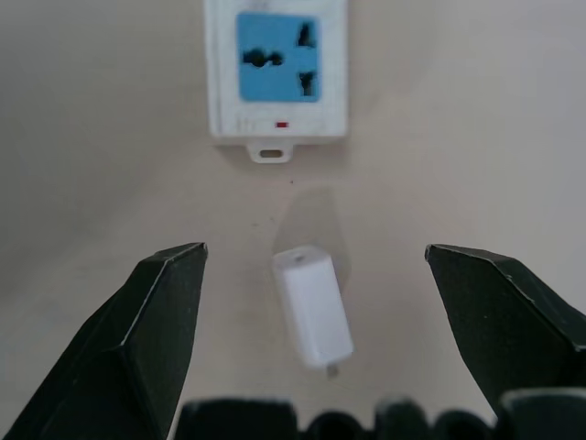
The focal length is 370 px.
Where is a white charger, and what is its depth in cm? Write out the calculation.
Location: (313, 305)
Edge pixels: (285, 314), (342, 299)
Size in the image = sqrt((342 - 285)^2 + (314 - 299)^2) = 59 px
Physical size: about 2.8 cm
Distance = focal length * physical size / size in the image = 370 * 2.8 / 59 = 17.6 cm
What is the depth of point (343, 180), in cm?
20.3
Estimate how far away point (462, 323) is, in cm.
8.6
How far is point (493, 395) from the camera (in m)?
0.07
